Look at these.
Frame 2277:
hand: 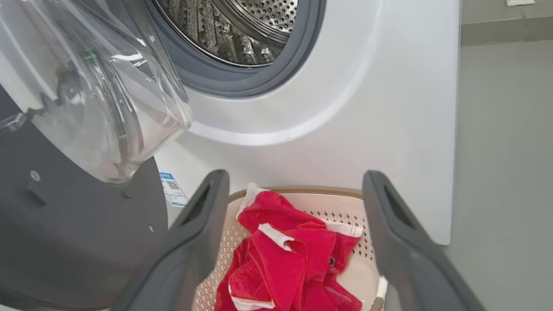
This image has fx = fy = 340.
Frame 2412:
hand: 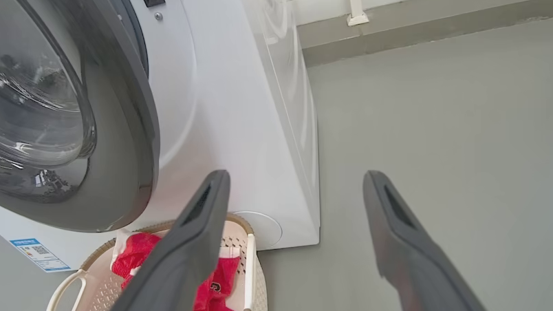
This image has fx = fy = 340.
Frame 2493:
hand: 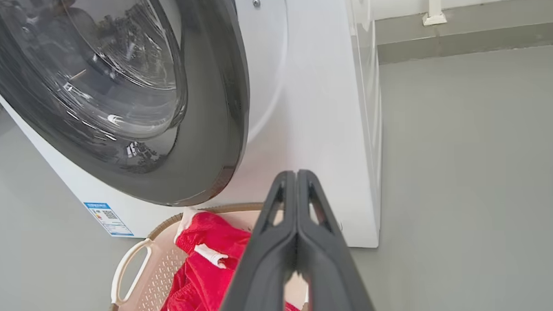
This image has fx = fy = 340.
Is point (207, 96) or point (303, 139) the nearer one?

point (207, 96)

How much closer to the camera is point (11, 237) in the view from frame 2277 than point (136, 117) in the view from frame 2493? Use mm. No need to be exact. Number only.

344

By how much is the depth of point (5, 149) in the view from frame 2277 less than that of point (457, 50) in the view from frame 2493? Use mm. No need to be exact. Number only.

898

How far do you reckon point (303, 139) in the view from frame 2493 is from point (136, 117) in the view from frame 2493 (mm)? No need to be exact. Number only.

255

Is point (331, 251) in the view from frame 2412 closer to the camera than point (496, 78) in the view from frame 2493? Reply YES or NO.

YES

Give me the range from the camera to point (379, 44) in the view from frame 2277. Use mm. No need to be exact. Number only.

364

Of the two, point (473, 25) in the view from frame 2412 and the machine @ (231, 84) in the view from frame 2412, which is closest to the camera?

machine @ (231, 84) in the view from frame 2412

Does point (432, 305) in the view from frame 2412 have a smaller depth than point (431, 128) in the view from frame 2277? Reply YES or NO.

YES

